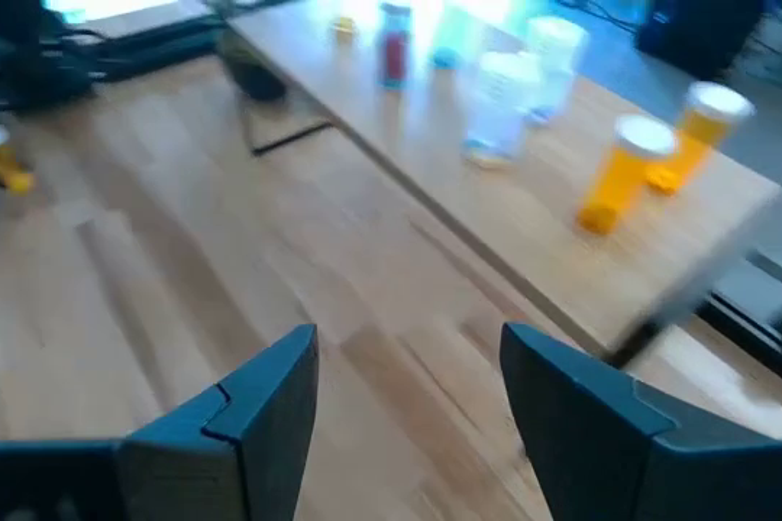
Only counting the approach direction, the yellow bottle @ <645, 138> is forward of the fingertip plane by 5.3 inches.
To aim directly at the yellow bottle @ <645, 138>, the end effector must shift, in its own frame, up.
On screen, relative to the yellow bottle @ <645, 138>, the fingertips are lower.
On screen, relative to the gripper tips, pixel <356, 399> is lower.
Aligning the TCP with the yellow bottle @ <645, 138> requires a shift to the right.
